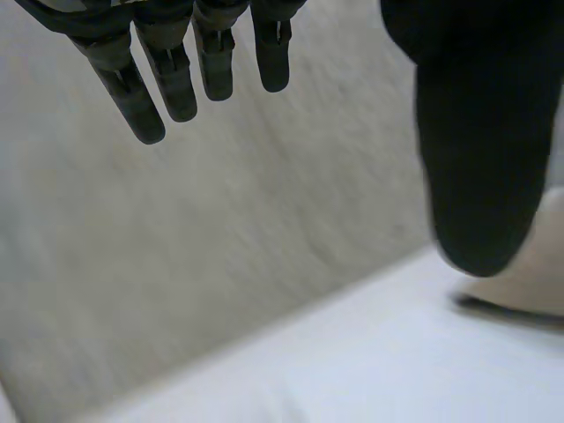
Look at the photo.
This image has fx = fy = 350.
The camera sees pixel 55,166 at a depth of 59.7 centimetres.
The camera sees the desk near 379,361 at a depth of 50.0 centimetres.
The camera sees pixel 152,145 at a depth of 63.4 centimetres.
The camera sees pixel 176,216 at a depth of 64.5 centimetres.
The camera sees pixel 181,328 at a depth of 64.7 centimetres.
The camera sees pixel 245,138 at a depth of 67.4 centimetres.
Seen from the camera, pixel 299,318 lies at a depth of 68.2 centimetres.
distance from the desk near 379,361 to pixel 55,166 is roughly 62.1 centimetres
